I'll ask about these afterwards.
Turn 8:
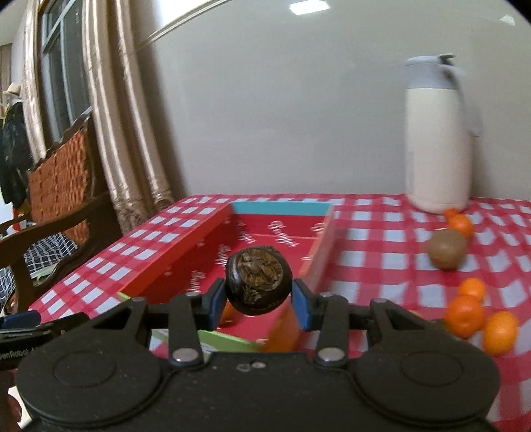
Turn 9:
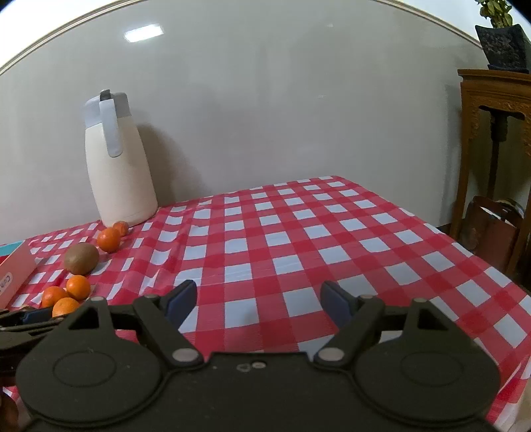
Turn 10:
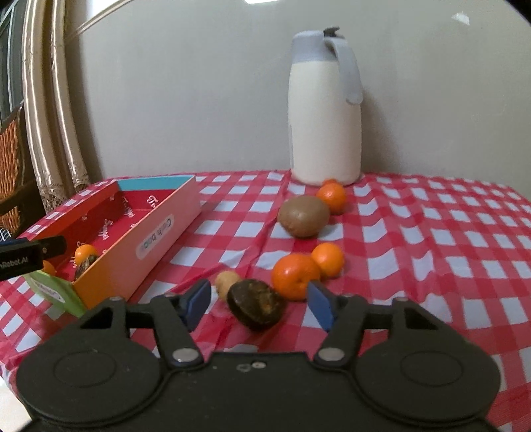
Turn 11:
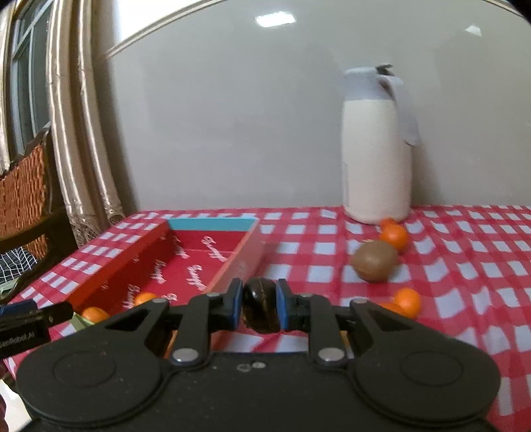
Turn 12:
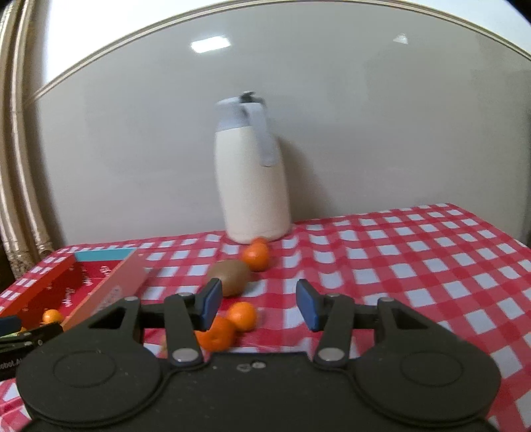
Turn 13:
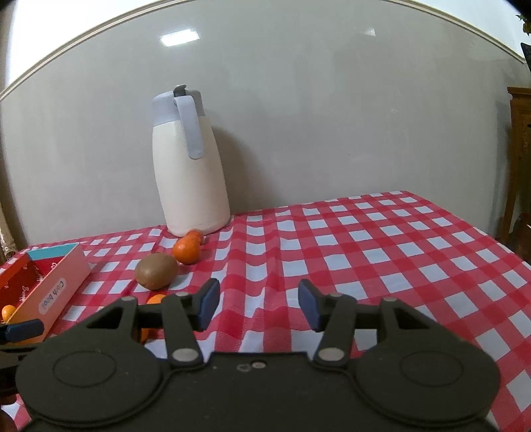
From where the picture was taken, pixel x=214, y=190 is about 43.3 cm away.
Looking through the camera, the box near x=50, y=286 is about 24.5 cm away.
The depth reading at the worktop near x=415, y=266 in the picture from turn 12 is 29.8 cm.
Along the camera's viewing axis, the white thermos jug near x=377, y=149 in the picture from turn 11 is 34.2 cm out.
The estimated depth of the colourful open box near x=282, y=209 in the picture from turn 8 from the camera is 37.2 cm.
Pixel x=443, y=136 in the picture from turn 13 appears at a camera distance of 51.7 cm.
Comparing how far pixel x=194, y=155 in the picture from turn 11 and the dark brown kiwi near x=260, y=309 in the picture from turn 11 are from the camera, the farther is pixel x=194, y=155 in the picture from turn 11.
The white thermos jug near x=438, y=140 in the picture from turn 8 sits 29.3 cm from the camera.
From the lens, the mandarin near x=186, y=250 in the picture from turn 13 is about 34.2 cm away.
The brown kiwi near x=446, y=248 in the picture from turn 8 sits 21.9 cm from the camera.
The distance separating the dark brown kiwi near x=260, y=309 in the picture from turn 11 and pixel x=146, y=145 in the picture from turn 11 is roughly 68.0 cm.
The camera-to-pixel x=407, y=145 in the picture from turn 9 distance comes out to 62.4 cm.
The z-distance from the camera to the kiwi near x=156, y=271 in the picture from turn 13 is 28.8 cm.
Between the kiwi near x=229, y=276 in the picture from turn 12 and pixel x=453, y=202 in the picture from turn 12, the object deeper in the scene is pixel x=453, y=202 in the picture from turn 12.
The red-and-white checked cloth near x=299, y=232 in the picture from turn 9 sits 34.0 cm from the camera.
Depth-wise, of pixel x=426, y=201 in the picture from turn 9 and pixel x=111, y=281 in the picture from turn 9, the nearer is pixel x=111, y=281 in the picture from turn 9.
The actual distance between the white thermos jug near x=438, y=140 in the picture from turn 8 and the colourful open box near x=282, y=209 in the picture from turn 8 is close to 27.7 cm.
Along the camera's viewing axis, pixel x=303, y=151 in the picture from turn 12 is 52.6 cm out.
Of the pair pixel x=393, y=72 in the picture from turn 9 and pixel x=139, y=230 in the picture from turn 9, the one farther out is pixel x=393, y=72 in the picture from turn 9.
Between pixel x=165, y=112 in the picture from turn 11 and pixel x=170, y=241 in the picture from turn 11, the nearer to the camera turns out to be pixel x=170, y=241 in the picture from turn 11.
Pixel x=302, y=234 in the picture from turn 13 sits 39.8 cm from the camera.
